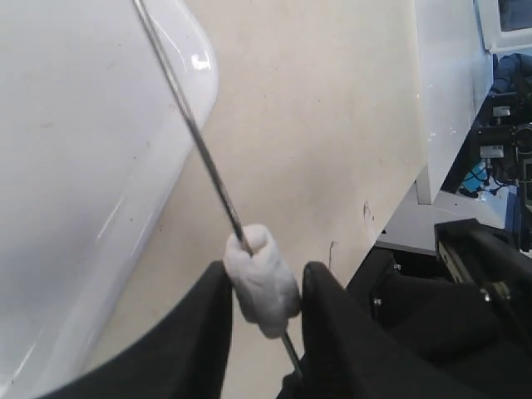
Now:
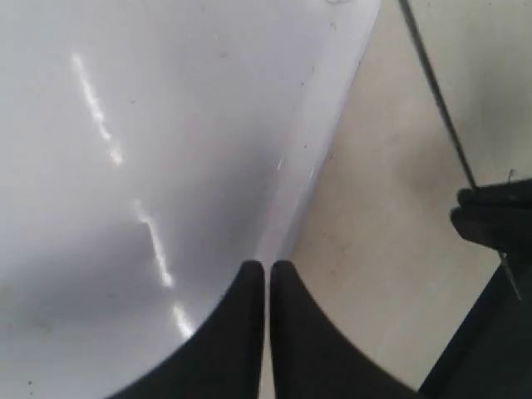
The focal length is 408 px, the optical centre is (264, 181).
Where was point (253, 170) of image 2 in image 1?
[69, 241]
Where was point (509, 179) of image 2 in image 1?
[329, 251]
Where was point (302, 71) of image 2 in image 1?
[136, 146]
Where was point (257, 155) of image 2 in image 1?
[75, 225]
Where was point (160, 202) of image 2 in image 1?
out of view
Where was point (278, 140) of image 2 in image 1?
[101, 211]
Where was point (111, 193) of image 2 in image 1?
out of view
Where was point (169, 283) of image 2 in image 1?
out of view
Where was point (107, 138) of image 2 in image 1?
out of view
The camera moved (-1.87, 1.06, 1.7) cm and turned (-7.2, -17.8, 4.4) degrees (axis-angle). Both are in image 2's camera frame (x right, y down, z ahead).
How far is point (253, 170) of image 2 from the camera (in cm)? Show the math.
Match in image 1: (69, 241)
Lens distortion: small
With the camera's turn undone = (69, 241) rotated by (7.2, 17.8, -4.4) degrees = (212, 195)
Parallax in x = 212 - 253 = -41 px
Pixels from centre = 212 - 264 = -52 px
Depth = (focal length × move right - pixels from centre × move ahead) / parallax = (408 × (-1.87) - (-52) × 1.7) / (-41) = (-762.96 - (-88.4)) / (-41) = -674.56 / (-41) = 16.5 cm
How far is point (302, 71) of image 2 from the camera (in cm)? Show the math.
Match in image 1: (136, 146)
Lens distortion: small
With the camera's turn undone = (136, 146) rotated by (7.2, 17.8, -4.4) degrees = (262, 101)
Parallax in x = 262 - 302 = -40 px
Pixels from centre = 262 - 264 = -2 px
Depth = (focal length × move right - pixels from centre × move ahead) / parallax = (408 × (-1.87) - (-2) × 1.7) / (-40) = (-762.96 - (-3.4)) / (-40) = -759.56 / (-40) = 19.0 cm
